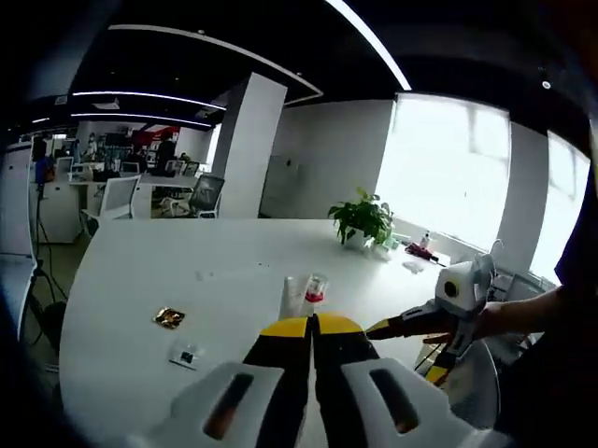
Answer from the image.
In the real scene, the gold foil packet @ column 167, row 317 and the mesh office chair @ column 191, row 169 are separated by 3769 millimetres, point to point.
